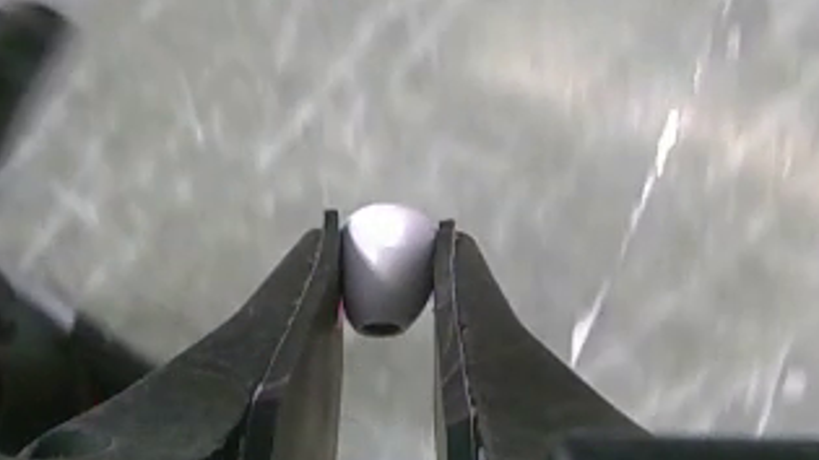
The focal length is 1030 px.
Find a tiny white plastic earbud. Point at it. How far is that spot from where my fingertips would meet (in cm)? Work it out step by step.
Where the fingertips would meet: at (388, 256), depth ≈ 14.9 cm
Tiny white plastic earbud: at (386, 237), depth ≈ 14.1 cm
Forward = object depth - fingertip depth = 14.1 - 14.9 = -0.8 cm
Right of the fingertips ≈ 0.0 cm
Down from the fingertips ≈ -0.3 cm
Distance = sqrt(forward^2 + right^2 + down^2) = sqrt((-0.8)^2 + 0.0^2 + (-0.3)^2) = 0.9 cm
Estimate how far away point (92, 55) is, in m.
0.615
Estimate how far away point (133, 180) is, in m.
0.575
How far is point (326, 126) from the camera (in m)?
0.522
